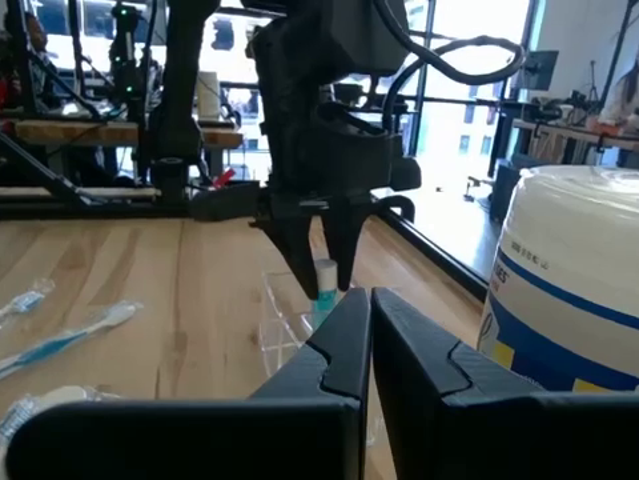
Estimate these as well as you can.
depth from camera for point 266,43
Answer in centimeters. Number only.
30.2
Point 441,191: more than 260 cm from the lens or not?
yep
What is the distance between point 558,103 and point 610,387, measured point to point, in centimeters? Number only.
393.3
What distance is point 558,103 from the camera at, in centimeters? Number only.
341.0
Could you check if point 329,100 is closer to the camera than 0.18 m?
nope
